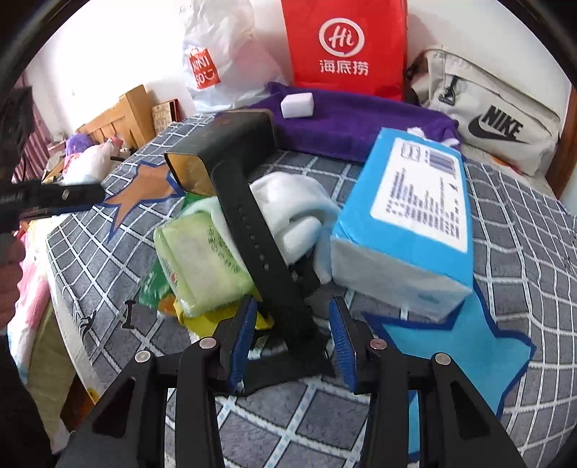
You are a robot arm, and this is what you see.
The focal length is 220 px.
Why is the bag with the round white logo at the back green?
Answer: It isn't green; the bag with the round white logo is red.
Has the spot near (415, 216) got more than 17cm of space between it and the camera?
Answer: no
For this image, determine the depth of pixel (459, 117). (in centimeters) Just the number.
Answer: 26.1
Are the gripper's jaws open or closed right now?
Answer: The gripper looks open, with a gap between its two dark fingers.
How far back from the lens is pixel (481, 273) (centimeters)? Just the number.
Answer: 14.3
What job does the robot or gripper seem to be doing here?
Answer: Picking up or sorting items from a cluttered table
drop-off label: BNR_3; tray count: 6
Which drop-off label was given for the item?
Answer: The drop-off label given is BNR_3.
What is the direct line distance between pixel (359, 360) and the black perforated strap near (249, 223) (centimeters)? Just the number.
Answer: 8.9
